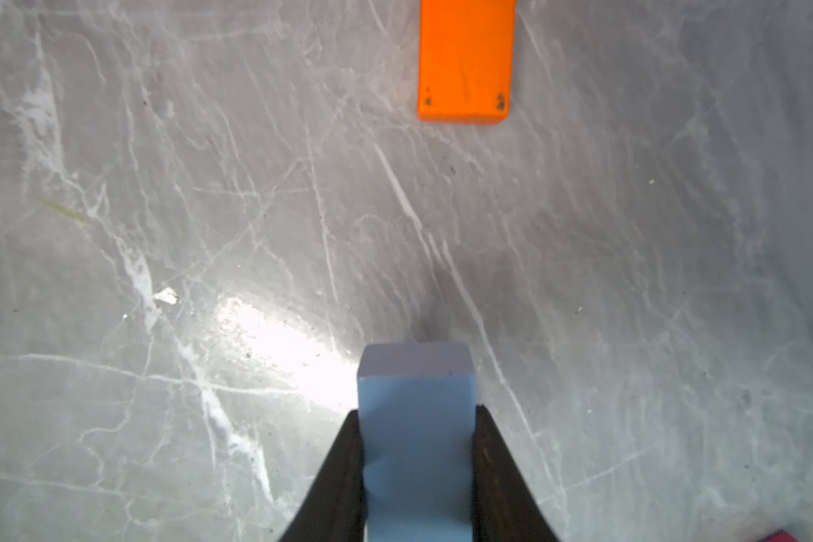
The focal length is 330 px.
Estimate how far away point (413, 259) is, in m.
0.123
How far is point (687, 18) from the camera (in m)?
0.119
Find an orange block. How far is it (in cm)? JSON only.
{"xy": [465, 34], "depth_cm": 10.2}
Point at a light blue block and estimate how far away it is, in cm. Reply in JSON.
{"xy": [415, 436], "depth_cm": 8.3}
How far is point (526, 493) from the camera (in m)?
0.065
